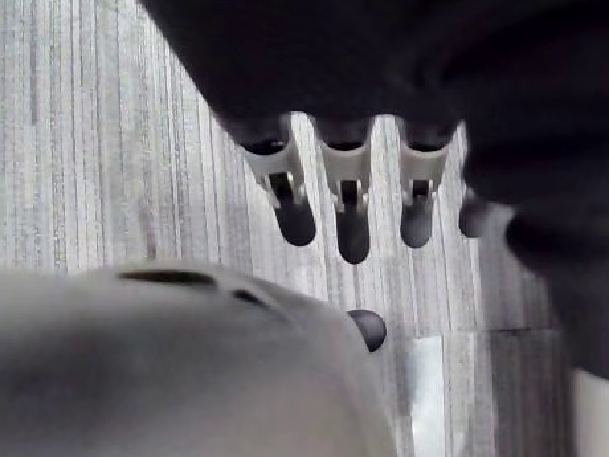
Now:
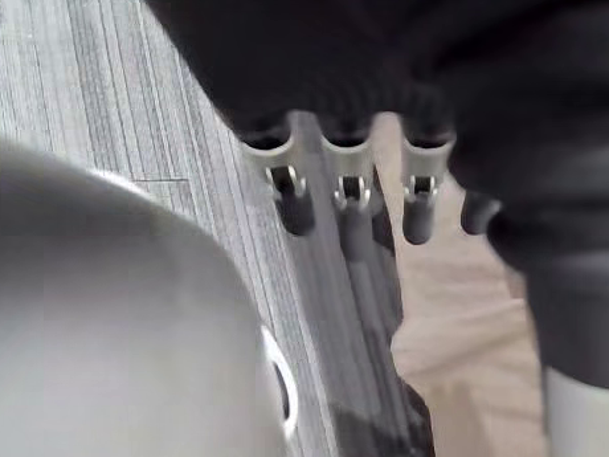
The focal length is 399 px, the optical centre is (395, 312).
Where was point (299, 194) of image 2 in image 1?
on the gripper
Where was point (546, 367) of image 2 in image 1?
on the gripper
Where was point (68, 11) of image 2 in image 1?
out of view
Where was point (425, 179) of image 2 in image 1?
on the gripper
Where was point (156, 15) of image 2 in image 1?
on the gripper
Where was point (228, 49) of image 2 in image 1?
on the gripper
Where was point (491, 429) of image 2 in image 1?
out of view
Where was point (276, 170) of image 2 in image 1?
on the gripper
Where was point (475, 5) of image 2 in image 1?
on the gripper
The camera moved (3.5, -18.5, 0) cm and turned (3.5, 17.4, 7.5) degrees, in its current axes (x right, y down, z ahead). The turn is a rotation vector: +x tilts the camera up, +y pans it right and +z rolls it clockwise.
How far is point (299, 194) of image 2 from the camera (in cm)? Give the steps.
Same point in image 1: it moves with the camera, so can't triangulate
Depth by eye ≈ 14.4 cm
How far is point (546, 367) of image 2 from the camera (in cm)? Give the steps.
Same point in image 1: it moves with the camera, so can't triangulate
Depth by eye ≈ 6.8 cm
